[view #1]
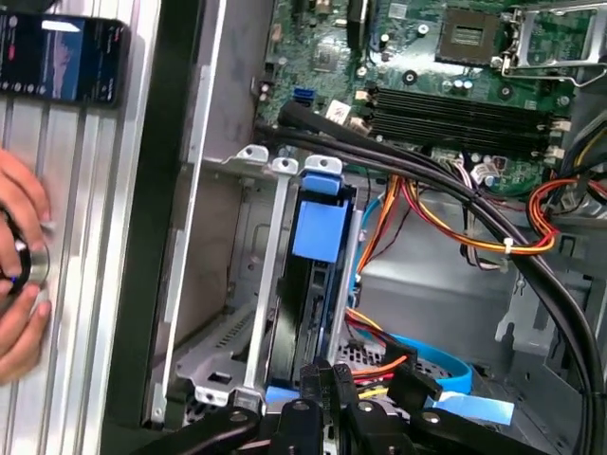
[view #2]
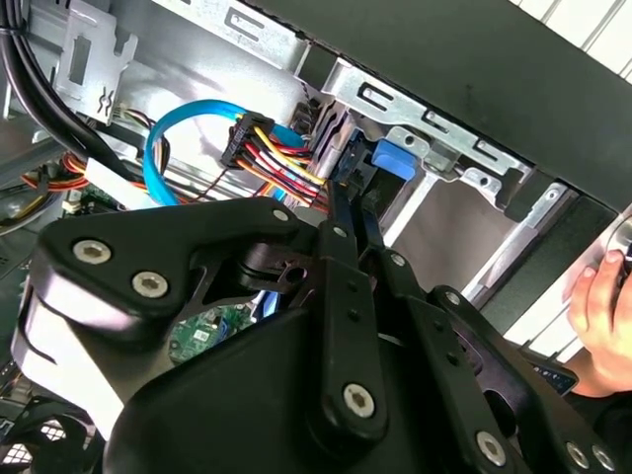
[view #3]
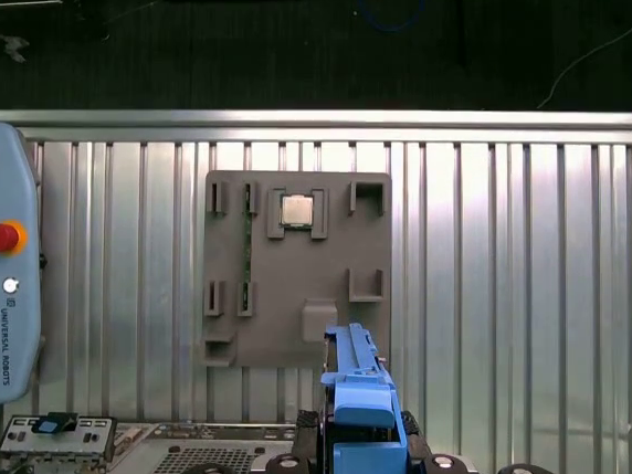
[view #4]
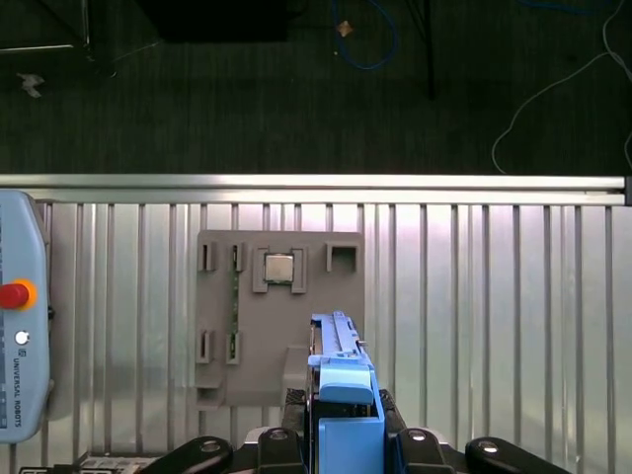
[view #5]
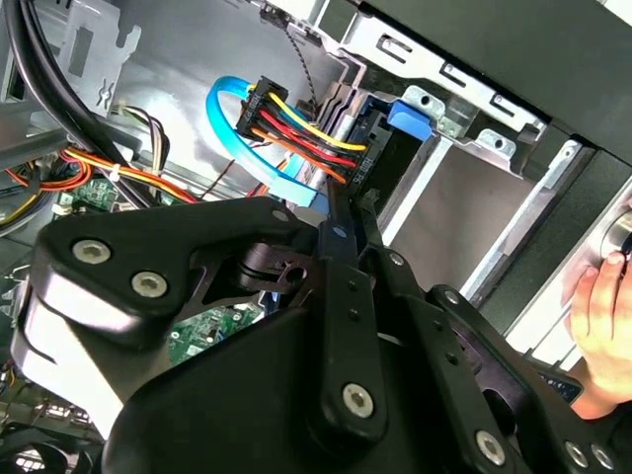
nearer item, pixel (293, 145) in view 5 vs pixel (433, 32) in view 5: pixel (433, 32) in view 5
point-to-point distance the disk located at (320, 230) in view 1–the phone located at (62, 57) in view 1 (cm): 32.8
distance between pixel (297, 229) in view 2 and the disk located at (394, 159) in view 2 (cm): 5.5
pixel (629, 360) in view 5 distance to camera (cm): 34.6
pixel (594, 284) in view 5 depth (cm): 35.5
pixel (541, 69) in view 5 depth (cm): 13.2
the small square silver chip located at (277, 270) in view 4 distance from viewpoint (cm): 47.2
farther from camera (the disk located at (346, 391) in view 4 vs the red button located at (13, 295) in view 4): red button
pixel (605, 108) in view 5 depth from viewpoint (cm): 13.8
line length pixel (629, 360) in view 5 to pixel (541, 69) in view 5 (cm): 34.2
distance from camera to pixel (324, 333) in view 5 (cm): 7.5
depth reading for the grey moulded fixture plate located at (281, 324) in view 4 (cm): 48.1
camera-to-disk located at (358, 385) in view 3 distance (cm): 13.2
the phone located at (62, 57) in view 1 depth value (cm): 34.4
